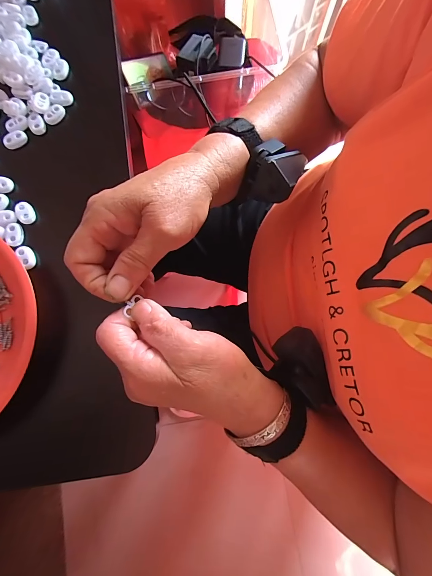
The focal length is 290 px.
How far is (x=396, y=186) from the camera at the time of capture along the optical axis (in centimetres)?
16.5

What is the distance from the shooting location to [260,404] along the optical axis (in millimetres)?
195

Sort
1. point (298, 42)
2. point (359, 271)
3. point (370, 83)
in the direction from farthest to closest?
1. point (298, 42)
2. point (370, 83)
3. point (359, 271)

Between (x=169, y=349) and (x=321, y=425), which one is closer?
(x=169, y=349)

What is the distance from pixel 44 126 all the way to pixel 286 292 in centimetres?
29.9

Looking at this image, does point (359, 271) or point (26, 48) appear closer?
point (359, 271)

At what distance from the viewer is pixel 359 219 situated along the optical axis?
181 millimetres

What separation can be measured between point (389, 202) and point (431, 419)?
4.75 inches

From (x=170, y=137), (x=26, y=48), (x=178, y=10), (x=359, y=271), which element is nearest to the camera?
(x=359, y=271)

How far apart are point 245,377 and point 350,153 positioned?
162 mm

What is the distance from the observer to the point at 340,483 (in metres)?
0.232

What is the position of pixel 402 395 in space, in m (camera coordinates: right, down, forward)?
(0.105, 0.061, 0.161)

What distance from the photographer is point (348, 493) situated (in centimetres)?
23.2

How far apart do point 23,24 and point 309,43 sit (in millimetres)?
995

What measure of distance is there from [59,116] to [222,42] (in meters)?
0.475

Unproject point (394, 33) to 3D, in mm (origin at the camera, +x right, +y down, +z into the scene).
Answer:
(110, -156, 176)

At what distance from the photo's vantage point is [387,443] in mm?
172

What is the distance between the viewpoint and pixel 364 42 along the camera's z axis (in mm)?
206

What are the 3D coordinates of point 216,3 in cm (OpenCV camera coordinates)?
(0.2, -70.8, 71.2)

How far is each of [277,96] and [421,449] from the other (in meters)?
0.291

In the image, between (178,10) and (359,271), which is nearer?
(359,271)

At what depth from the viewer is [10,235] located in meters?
0.264

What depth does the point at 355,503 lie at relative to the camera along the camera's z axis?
0.755 feet
